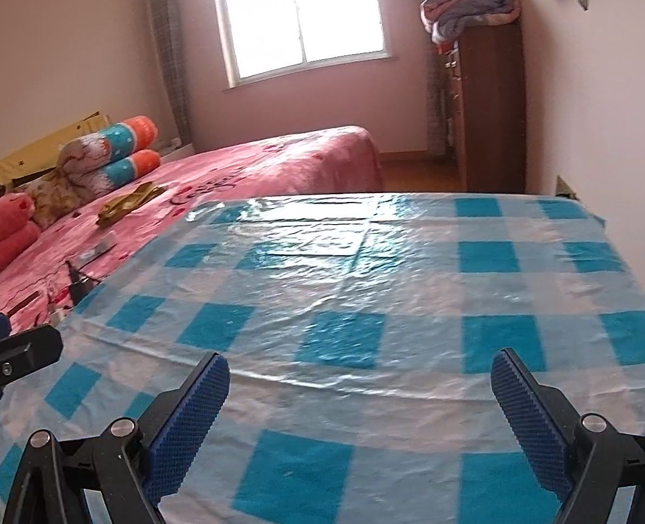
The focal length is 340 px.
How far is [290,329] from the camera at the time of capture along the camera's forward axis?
0.261m

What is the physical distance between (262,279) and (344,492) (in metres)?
0.221

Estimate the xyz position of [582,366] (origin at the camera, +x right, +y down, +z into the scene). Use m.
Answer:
(0.165, 0.069, 0.166)

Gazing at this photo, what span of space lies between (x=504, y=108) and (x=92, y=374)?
165.4 centimetres

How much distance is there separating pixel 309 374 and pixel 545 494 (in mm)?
162

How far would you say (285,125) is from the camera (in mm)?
2743

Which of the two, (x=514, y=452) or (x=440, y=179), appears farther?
(x=440, y=179)

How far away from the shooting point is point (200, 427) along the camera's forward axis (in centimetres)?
9.0

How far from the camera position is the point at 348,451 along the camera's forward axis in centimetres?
16.5

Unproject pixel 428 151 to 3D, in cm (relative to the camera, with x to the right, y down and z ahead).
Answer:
(81.0, -86.3, 245.8)

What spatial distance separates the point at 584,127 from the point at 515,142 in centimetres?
70.2

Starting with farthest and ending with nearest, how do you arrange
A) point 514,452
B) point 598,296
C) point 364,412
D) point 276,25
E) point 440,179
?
point 276,25 > point 440,179 > point 598,296 > point 364,412 > point 514,452

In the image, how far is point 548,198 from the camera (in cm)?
37.3

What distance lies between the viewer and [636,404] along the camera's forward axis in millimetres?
126

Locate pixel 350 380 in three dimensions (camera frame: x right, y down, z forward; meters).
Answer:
(0.017, 0.075, 0.207)

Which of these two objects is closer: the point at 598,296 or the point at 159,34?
the point at 598,296

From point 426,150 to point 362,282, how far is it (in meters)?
2.506

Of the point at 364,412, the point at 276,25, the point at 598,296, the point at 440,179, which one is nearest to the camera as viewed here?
the point at 364,412

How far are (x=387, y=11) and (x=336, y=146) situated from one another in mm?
1607

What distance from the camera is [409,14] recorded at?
6.501ft

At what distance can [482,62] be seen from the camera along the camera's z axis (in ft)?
3.882

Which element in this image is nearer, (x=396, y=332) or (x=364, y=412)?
(x=364, y=412)

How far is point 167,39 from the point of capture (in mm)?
2432
